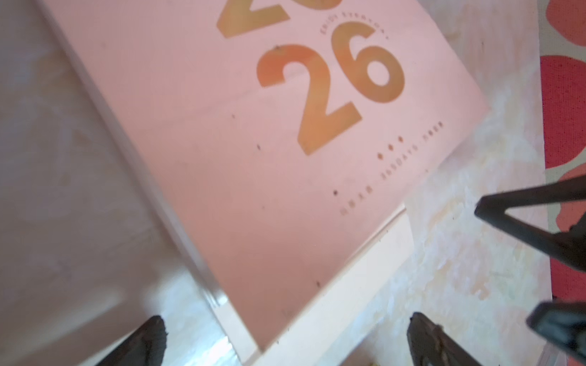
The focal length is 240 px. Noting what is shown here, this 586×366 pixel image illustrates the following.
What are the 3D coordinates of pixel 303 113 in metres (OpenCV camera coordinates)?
(0.003, -0.022, 0.082)

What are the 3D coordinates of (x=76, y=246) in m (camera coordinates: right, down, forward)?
(-0.080, 0.022, 0.084)

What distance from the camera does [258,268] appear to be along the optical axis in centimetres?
6.3

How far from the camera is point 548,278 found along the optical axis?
0.439 meters

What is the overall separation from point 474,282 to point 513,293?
0.443 ft

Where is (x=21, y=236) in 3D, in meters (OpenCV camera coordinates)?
(-0.092, 0.017, 0.076)

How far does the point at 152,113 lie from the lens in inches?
2.43

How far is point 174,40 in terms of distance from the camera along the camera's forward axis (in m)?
0.069

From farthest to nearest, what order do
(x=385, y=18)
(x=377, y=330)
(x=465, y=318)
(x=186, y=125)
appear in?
(x=465, y=318) → (x=377, y=330) → (x=385, y=18) → (x=186, y=125)

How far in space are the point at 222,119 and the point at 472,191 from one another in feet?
0.946

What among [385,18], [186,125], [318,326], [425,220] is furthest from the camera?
[425,220]

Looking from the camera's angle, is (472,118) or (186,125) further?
(472,118)

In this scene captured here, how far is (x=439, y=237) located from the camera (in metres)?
0.228

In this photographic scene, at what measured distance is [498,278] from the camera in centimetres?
31.2

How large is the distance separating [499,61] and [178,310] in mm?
391

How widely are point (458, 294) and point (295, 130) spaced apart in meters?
0.276

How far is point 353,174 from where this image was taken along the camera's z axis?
0.271 ft

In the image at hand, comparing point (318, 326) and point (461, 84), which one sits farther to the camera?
point (318, 326)

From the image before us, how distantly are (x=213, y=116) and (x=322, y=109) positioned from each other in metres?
0.038

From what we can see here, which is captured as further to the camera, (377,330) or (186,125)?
(377,330)

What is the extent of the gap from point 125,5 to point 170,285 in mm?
96

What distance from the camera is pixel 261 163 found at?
0.070m

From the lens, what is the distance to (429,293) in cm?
22.1
